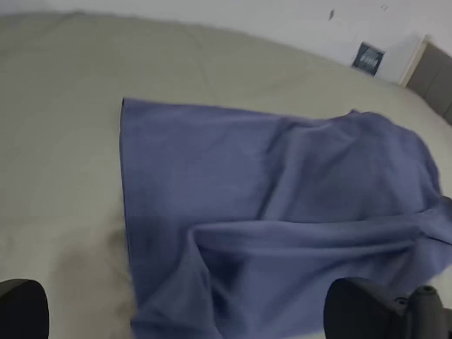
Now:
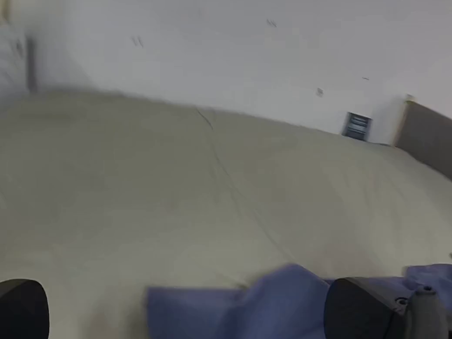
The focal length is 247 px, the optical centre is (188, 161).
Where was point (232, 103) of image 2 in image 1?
[220, 19]
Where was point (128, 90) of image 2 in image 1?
[91, 7]
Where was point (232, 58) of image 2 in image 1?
out of view
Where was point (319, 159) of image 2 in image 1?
[332, 98]
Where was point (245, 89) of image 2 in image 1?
[237, 3]
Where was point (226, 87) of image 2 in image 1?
out of view
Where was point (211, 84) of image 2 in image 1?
out of view
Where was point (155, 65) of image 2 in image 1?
out of view
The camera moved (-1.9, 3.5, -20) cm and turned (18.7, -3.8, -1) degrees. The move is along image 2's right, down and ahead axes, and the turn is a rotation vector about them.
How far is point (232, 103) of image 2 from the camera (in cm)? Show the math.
In image 1: (220, 19)
Lens distortion: too large to triangulate
Depth by eye ≈ 123.9 cm
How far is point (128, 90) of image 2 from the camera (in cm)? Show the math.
In image 1: (91, 7)
Lens distortion: too large to triangulate
Depth by eye ≈ 128.9 cm
